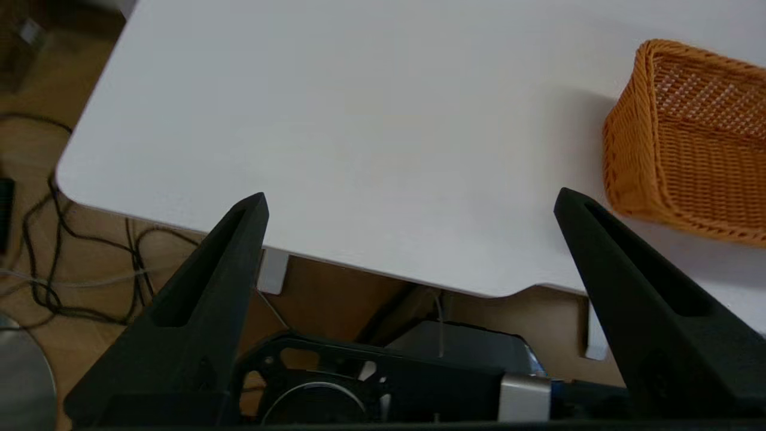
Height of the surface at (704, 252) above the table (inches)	0.0
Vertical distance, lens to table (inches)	13.4
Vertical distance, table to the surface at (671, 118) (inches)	0.8
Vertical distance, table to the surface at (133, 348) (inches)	10.3
